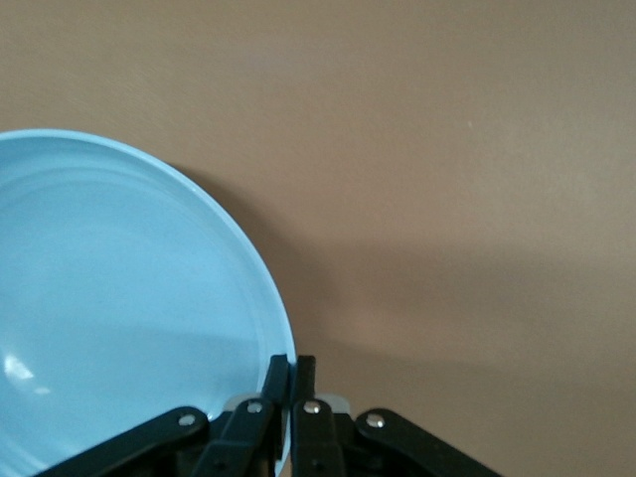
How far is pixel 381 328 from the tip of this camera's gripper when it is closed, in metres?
0.049

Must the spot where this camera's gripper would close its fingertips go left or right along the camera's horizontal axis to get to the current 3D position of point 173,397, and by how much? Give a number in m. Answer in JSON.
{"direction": "left", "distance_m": 0.060}

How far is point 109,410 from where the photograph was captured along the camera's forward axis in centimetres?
18.5

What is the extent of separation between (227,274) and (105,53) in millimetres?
111

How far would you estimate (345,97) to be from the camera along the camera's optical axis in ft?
0.559

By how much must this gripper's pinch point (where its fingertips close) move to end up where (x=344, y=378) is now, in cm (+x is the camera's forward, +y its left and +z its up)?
(2.6, -2.3, -0.9)

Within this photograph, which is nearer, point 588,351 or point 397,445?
point 397,445

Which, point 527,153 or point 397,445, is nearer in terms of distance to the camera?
point 397,445

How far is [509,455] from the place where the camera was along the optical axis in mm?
197

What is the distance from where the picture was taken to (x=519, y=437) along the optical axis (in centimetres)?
19.6

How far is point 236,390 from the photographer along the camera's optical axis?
0.590 ft

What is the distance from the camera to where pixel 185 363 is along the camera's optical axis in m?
0.180

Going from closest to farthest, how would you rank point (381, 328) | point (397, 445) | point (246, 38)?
1. point (397, 445)
2. point (246, 38)
3. point (381, 328)

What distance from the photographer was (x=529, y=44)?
16.7 centimetres

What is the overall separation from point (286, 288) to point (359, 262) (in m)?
0.037

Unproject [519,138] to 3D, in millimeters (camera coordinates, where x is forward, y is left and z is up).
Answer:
(173, -90, 46)

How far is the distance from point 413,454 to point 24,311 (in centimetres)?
18.1

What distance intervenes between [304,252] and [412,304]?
5.8cm

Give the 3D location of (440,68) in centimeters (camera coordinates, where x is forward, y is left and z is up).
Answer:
(16.9, -5.3, 7.6)

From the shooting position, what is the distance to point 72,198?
0.165 metres

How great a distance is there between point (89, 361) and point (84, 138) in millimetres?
105

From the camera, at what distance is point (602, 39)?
167mm

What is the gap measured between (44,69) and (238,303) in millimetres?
134

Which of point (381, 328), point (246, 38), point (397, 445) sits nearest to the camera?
point (397, 445)

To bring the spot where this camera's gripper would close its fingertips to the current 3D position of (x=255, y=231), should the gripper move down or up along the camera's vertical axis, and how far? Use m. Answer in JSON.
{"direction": "up", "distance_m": 0.064}

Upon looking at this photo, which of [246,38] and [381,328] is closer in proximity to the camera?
[246,38]

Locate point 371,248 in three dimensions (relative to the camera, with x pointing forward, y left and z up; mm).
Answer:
(181, -24, -4)
